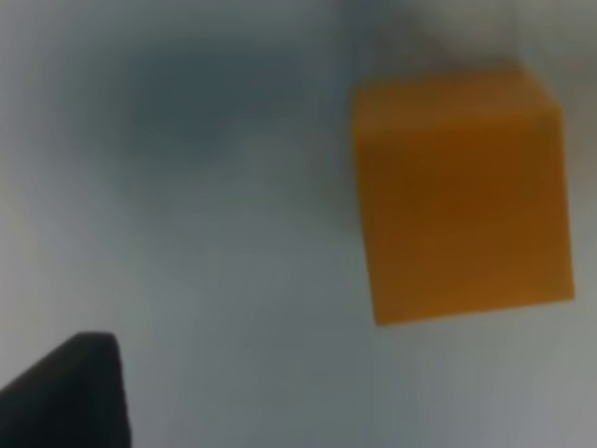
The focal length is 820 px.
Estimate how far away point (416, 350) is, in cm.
22.1
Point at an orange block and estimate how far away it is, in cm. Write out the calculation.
Position in the image: (463, 183)
Edges: (361, 207), (564, 179)
Apparent size = √((564 - 361)² + (207 - 179)²) = 205 px
Real size ≈ 3.9 cm
Depth = focal length · real size / apparent size = 820 · 3.9 / 205 = 15.6 cm
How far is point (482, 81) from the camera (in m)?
0.19
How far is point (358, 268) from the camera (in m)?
0.21
